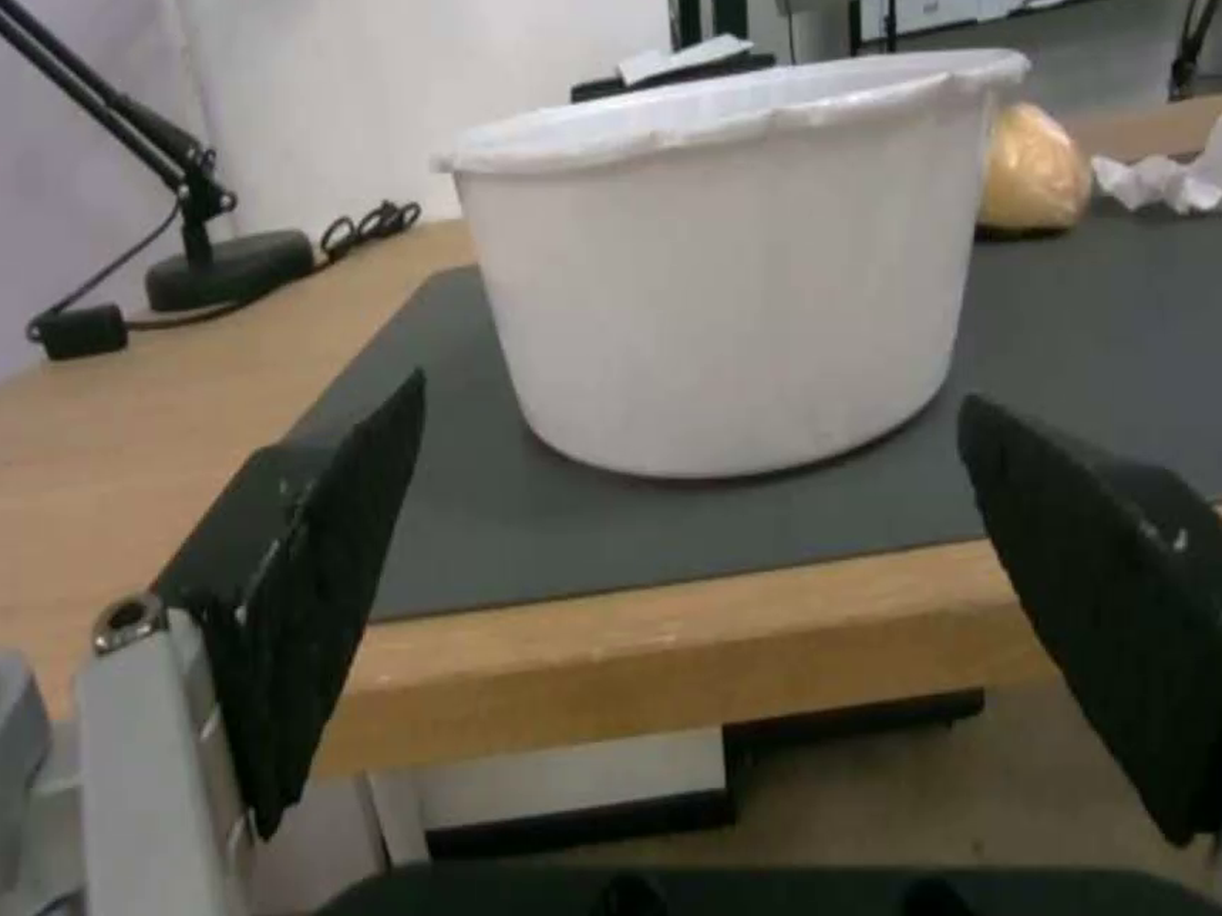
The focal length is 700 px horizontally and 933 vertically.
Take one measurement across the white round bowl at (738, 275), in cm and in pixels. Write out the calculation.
Physical size ≈ 17.6 cm
Opposite edges: (493, 318), (974, 235)
Size in the image = √((974 − 493)² + (318 − 235)²) = 488 px
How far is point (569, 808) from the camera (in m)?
1.130
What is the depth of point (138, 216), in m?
0.782
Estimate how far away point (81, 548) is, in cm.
28.2
